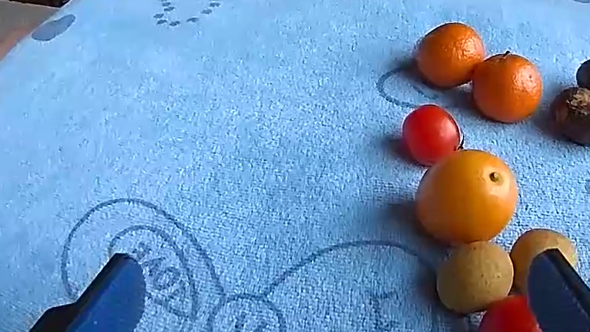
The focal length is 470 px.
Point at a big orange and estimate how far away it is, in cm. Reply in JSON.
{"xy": [469, 194], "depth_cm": 16.1}
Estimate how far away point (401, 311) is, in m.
0.158
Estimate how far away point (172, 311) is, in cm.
15.3
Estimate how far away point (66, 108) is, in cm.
23.9
